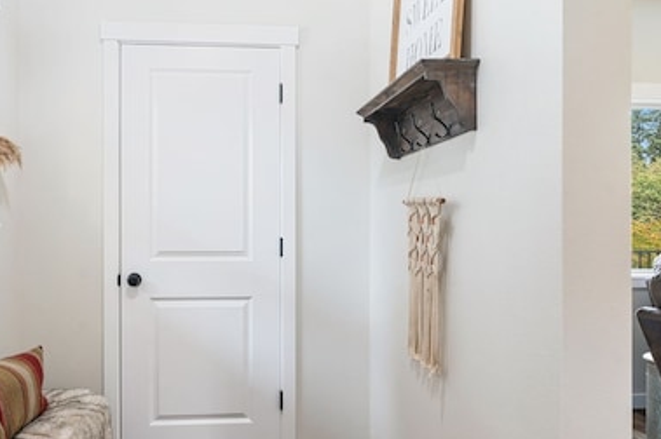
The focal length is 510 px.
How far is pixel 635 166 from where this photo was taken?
4.15 metres

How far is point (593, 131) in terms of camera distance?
128 cm

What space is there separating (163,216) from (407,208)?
1.15m

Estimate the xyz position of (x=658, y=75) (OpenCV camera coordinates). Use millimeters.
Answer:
(2244, -1004, 4035)

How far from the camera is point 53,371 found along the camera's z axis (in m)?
2.29

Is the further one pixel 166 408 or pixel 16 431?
pixel 166 408

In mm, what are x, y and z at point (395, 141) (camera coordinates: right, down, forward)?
(258, -331, 2270)

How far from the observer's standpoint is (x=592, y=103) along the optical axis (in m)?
1.28

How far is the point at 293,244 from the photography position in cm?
255

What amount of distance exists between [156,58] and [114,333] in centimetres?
136

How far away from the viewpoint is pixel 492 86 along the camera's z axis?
61.4 inches

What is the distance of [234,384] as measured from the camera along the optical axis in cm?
248

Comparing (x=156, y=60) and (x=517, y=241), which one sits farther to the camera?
(x=156, y=60)

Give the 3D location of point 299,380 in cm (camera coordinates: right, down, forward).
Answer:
(-17, 81, 257)

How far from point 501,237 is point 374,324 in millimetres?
1226

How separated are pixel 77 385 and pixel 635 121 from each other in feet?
13.7

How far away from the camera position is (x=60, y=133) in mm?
2321

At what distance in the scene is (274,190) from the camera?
254 centimetres

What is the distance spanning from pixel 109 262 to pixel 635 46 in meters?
3.89

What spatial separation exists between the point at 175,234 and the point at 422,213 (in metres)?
1.20

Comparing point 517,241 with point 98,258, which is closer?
point 517,241
